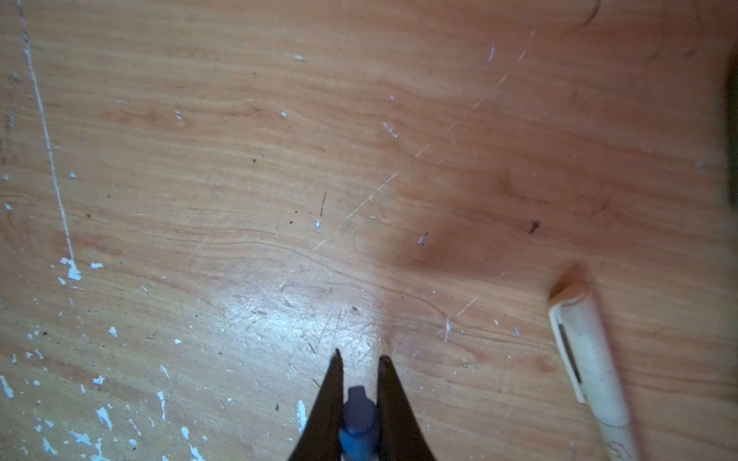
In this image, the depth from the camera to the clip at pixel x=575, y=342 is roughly 10.8 cm.
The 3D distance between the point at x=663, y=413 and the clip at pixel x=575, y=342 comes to 5.6 cm.
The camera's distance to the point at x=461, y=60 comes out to 10.5 cm.
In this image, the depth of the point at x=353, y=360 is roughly 14.1 cm.
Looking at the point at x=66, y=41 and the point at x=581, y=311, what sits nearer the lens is the point at x=581, y=311.
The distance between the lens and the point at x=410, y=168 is 11.6 cm.
